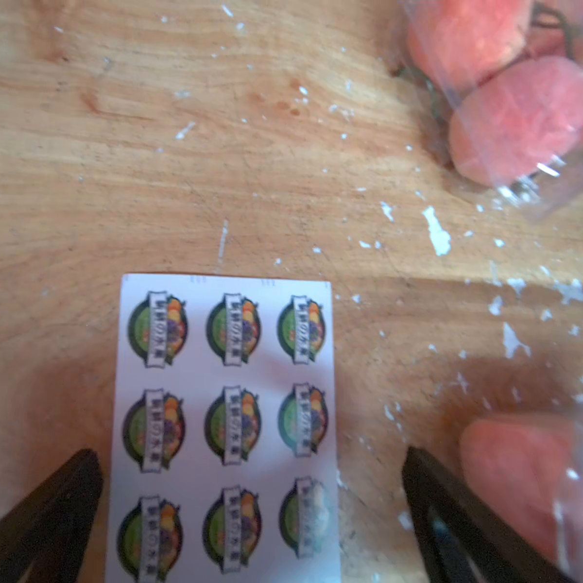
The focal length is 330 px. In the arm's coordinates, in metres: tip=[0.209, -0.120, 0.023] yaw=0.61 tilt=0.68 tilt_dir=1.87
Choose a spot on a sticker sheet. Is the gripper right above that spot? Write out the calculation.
Sticker sheet: at (223, 506)
Where the gripper would land: (238, 452)
Error right in the image ≈ -0.004 m
Error up in the image ≈ -0.015 m
Image right, in the arm's axes = (cos(yaw), sin(yaw)) = (cos(0.61), sin(0.61)) = (0.820, 0.573)
Image up, in the arm's axes = (-sin(yaw), cos(yaw)) = (-0.573, 0.820)
Move = error right · image right + error up · image up = -0.004 · (0.820, 0.573) + (-0.015) · (-0.573, 0.820) = (0.005, -0.015) m
Target = tip + move = (0.209, -0.120) + (0.005, -0.015) = (0.214, -0.135) m
Distance to move = √(0.005² + (-0.015)²) = 0.016 m
Lined up (within 0.02 m)? 0.016 < 0.02, so yes
